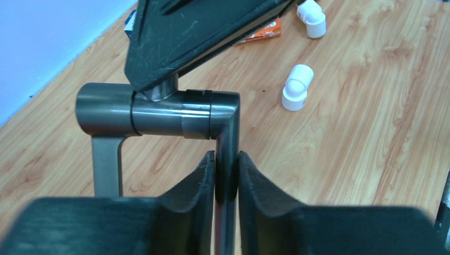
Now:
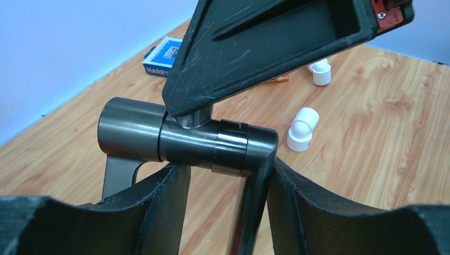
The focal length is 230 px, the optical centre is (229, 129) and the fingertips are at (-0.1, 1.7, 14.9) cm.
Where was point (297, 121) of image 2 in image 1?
[291, 80]
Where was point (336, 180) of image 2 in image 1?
[332, 137]
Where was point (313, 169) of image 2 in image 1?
[309, 128]
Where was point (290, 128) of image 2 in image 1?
[284, 88]
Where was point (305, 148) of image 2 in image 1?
[301, 107]
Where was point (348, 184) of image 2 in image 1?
[344, 139]
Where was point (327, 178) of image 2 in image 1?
[323, 135]
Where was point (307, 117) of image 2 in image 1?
[301, 74]
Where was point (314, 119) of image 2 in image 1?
[308, 76]
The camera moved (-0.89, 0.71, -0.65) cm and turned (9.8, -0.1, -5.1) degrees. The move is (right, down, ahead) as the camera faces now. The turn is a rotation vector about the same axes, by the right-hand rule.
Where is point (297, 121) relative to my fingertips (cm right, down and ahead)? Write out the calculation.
In image 1: (291, 80)
Lens distortion: small
With the camera's turn undone = (291, 80) rotated by (-9.8, 0.1, 5.1) degrees = (293, 126)
Parallax in y = 126 - 121 = 5 px, too small to triangulate
Depth ~ 35.2 cm
Right of the camera ~ 10.6 cm
Down from the camera ~ -1.3 cm
Offset = (right, down, depth) - fingertips = (10.6, -1.3, 35.2) - (-0.1, 1.7, 14.9) = (10.7, -3.0, 20.3) cm
If I closed now, would that point be between the fingertips? no
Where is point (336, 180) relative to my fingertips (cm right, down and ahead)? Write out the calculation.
In image 1: (332, 137)
Lens distortion: small
With the camera's turn undone = (332, 137) rotated by (-9.8, 0.1, 5.1) degrees = (332, 186)
Parallax in y = 186 - 180 = 6 px, too small to triangulate
Depth ~ 34.2 cm
Right of the camera = (x - centre x) * depth / focal length = (336 - 229) * 34.2 / 230 = 15.9 cm
Down from the camera = (y - centre y) * depth / focal length = (180 - 129) * 34.2 / 230 = 7.6 cm
Offset = (right, down, depth) - fingertips = (15.9, 7.6, 34.2) - (-0.1, 1.7, 14.9) = (16.0, 5.9, 19.3) cm
If I closed now, would that point be between the fingertips? no
